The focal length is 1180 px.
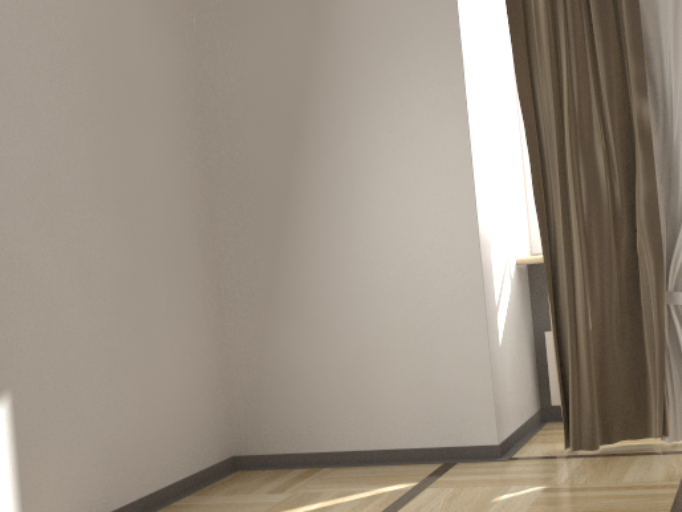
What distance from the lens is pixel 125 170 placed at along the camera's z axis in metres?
4.60

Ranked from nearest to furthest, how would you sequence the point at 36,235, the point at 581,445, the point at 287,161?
the point at 36,235
the point at 581,445
the point at 287,161

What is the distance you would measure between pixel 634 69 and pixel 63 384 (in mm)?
2503

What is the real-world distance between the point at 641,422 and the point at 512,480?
2.49ft

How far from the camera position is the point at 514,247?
542 centimetres

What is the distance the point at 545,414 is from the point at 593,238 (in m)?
1.23

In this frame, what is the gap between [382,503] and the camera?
4.25 m

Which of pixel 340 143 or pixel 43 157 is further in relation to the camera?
pixel 340 143

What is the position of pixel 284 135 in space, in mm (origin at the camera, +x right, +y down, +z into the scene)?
(-241, -519, 5105)

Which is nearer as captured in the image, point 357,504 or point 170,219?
point 357,504

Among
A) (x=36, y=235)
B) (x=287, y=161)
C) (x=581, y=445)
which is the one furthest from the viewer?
(x=287, y=161)

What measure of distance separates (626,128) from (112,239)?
2096mm

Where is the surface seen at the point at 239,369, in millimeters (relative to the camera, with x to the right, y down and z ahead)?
(-440, 495, 5224)

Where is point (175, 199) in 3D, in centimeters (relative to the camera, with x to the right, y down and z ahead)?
(-68, -24, 495)

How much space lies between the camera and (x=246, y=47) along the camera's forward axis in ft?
16.9

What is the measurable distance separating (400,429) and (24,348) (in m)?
1.70

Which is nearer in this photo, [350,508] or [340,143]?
[350,508]

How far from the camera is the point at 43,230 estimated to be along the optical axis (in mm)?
4077

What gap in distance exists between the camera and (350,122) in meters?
4.99

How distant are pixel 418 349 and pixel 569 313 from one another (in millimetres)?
650

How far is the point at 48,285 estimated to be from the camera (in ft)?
13.4

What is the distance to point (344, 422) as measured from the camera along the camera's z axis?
5060 millimetres

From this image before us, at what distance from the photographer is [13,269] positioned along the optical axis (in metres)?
3.91
